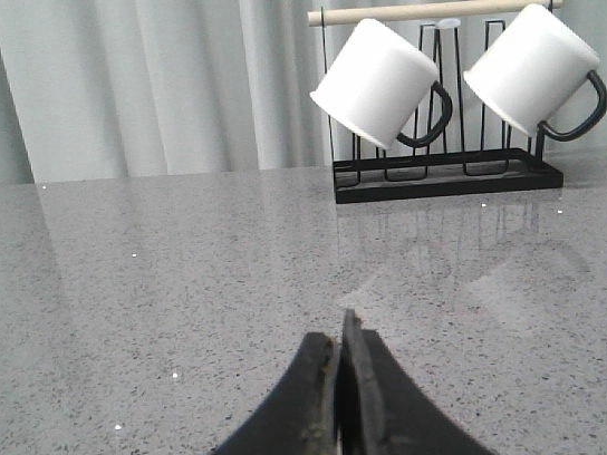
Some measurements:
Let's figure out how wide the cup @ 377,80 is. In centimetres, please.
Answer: 8.6 centimeters.
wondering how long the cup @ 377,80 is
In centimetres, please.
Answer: 12.4 centimeters.
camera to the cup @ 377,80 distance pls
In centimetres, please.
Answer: 47.7 centimeters.
